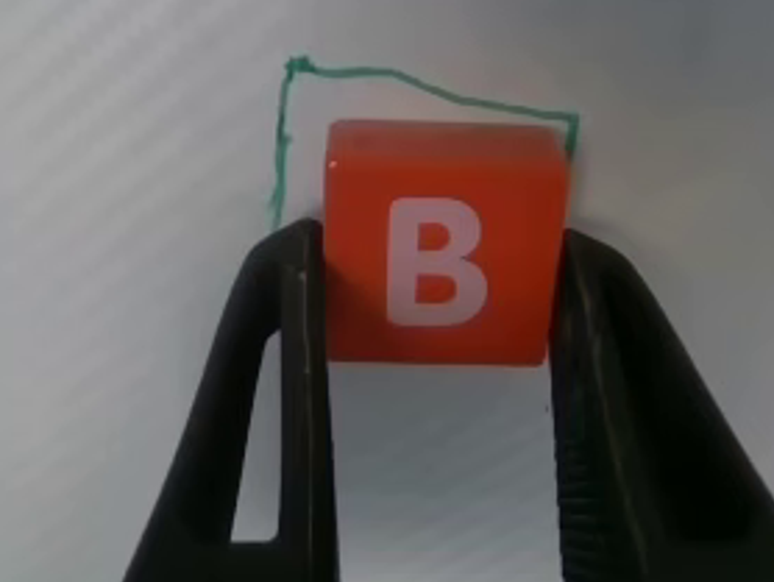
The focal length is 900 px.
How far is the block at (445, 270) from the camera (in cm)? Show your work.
True size ≈ 3.2 cm
Edges: (445, 123), (445, 363)
Size in the image = 363 - 123 = 240 px
Depth = focal length · true size / size in the image = 900 · 3.2 / 240 = 12.0 cm
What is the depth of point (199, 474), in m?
0.088
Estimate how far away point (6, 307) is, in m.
0.140
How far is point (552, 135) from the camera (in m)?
0.122
